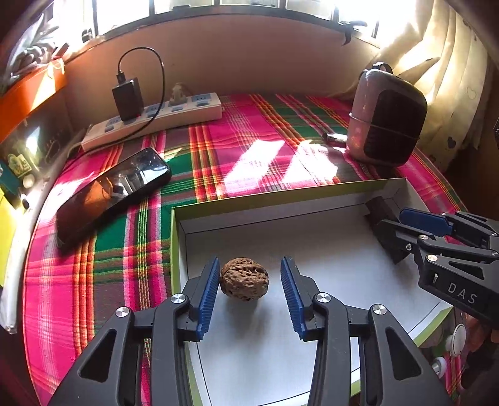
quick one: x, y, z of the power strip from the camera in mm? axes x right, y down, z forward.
-75, -159, 256
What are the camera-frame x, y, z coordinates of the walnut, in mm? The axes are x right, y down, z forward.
-3, 38, 105
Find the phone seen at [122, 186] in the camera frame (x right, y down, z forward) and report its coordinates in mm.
-135, -27, 172
